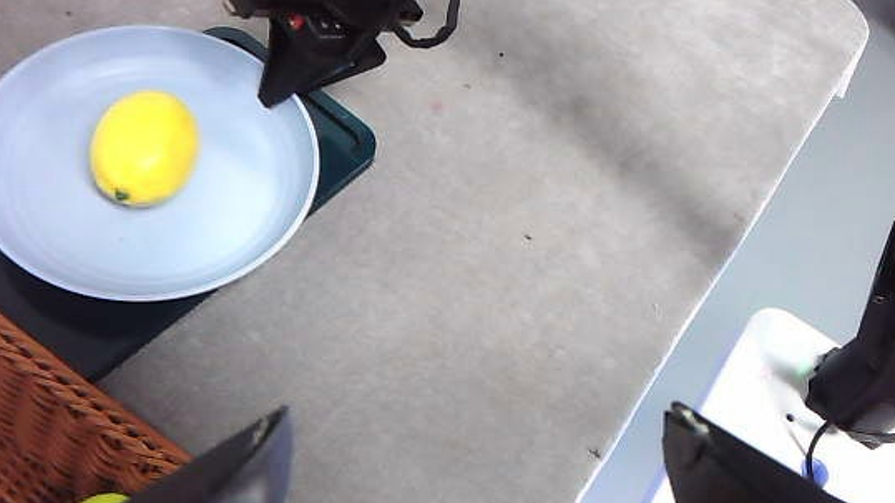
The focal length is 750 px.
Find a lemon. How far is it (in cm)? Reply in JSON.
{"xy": [145, 146], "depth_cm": 45.2}
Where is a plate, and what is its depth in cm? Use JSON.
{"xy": [37, 228], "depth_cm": 44.8}
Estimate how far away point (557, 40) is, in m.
0.667
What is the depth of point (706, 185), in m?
0.619
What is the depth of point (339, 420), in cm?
44.5
